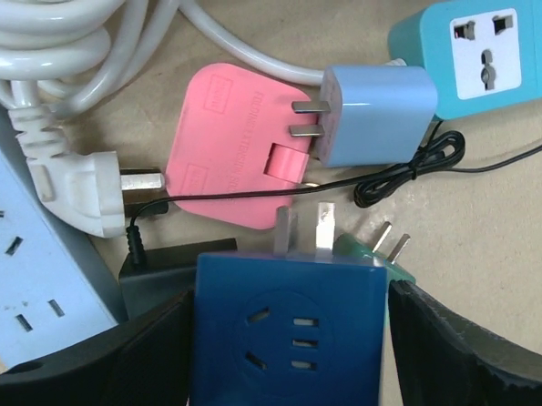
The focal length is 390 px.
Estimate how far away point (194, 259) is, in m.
0.168
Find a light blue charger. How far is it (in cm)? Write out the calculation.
Pixel: (382, 114)
Edges: (362, 66), (364, 165)
Apparent span = sqrt((364 - 362)**2 + (165 - 66)**2) = 99 px
Physical span ~ 4.2 cm
Depth = focal length * physical span / apparent span = 390 * 4.2 / 99 = 16.5 cm
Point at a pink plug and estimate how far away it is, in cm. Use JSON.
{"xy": [223, 146], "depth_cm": 16.5}
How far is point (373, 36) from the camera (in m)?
0.186
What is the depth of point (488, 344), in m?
0.096
